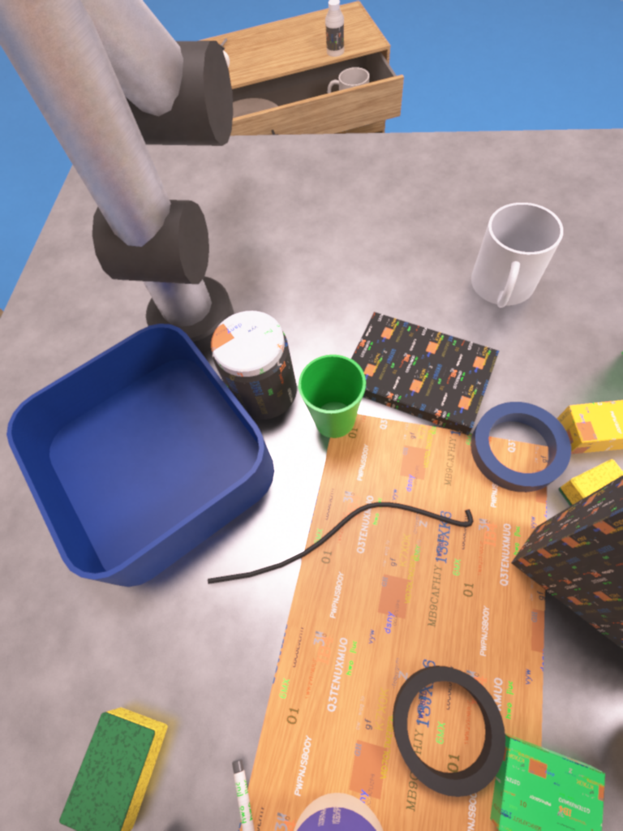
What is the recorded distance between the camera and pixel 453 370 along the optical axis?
0.587 metres

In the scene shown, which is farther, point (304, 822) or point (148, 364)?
point (148, 364)

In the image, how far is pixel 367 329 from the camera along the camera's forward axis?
0.624m

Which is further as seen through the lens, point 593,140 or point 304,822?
point 593,140

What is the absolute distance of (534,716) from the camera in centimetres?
44.3

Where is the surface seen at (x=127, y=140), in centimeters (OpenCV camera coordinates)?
(-16.7, -24.9, 41.7)

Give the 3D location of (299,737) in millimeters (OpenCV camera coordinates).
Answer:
(-12, 315, 450)

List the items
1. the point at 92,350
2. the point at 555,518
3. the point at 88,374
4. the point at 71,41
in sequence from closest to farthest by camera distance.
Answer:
the point at 71,41 → the point at 555,518 → the point at 88,374 → the point at 92,350

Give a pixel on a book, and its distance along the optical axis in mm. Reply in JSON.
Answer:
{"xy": [424, 372], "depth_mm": 589}

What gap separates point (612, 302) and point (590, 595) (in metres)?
0.424

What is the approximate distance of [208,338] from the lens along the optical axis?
0.637 m

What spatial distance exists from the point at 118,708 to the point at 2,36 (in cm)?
58.7

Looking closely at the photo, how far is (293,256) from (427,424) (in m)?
0.346

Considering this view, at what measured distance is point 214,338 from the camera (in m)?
0.516

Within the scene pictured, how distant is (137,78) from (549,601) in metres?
0.652

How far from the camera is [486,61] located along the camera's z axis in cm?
231.0

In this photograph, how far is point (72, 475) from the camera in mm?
589

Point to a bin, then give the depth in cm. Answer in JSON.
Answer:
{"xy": [138, 457], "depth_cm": 59.2}

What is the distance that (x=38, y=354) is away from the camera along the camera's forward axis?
681mm
